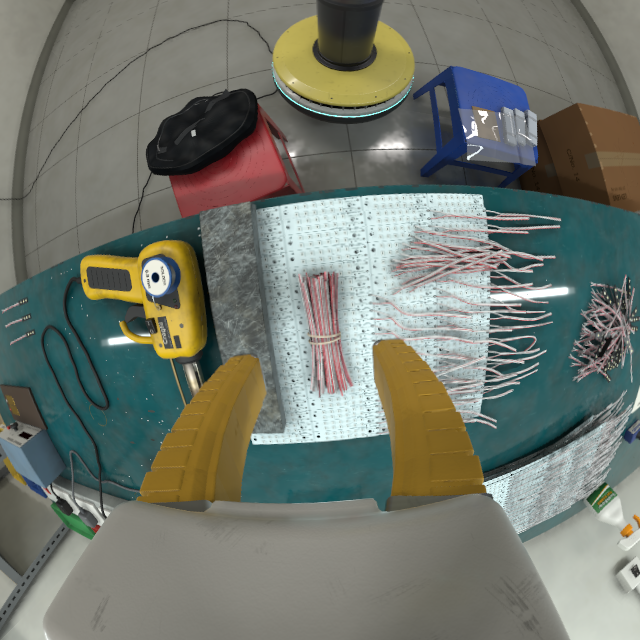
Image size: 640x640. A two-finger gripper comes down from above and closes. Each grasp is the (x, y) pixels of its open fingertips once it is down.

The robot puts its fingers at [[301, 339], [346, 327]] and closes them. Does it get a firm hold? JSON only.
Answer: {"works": true}

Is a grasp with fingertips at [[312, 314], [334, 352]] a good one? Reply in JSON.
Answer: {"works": false, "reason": "too_narrow"}

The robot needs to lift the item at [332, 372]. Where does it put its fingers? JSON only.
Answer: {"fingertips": [[296, 336], [351, 330]]}

